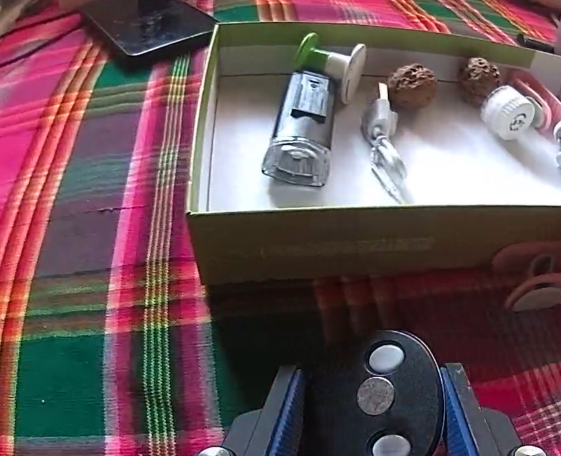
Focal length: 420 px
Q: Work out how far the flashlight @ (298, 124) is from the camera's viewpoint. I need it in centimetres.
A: 17.3 centimetres
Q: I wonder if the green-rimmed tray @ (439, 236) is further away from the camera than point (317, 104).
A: no
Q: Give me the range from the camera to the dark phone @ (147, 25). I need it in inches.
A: 11.1 inches
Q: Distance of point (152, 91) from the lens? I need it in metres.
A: 0.234 metres
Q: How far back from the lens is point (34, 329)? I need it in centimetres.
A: 13.7 centimetres
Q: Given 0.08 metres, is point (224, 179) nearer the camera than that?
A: no
